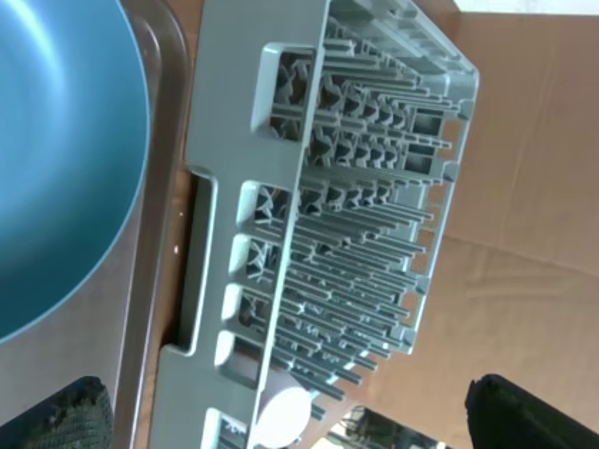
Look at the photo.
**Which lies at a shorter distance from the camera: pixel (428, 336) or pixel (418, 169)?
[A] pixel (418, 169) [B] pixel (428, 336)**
A

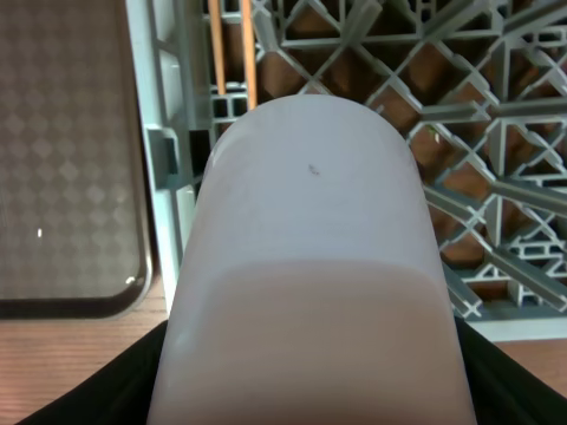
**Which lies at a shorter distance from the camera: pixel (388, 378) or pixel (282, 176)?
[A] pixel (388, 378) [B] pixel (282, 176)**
A

